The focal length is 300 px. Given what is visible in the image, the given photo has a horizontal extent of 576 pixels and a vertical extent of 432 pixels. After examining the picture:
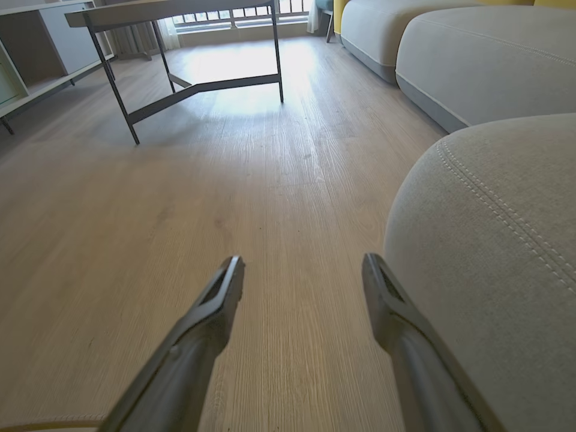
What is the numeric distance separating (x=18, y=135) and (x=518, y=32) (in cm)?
205.3

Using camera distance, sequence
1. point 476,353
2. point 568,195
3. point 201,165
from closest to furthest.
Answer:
point 568,195 < point 476,353 < point 201,165

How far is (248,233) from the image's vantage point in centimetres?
72.2

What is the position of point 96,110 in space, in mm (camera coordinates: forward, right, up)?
(1617, -1033, 571)

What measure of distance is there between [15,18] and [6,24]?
0.191 feet

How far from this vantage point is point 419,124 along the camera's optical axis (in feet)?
3.558

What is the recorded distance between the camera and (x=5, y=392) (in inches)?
19.15

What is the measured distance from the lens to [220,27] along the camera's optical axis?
112.06 inches

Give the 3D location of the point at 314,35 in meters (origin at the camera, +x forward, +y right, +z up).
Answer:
(2.873, 0.266, 1.784)

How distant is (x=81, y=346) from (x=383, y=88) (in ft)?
4.966

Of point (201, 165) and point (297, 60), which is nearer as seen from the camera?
point (201, 165)

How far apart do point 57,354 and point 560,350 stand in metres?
0.698

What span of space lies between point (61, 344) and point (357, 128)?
105.0 centimetres

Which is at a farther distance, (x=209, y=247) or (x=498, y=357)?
(x=209, y=247)

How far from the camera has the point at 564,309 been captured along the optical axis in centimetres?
14.6

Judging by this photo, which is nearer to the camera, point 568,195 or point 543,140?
point 568,195

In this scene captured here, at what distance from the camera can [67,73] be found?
160.7cm

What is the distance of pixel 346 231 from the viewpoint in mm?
689

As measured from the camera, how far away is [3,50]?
1.235 meters

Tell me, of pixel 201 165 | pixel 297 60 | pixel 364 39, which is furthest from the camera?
pixel 297 60

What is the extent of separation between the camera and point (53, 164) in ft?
3.800

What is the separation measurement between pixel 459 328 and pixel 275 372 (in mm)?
322

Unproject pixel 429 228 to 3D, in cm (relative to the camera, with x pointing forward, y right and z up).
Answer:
(26.9, 13.2, -1.1)
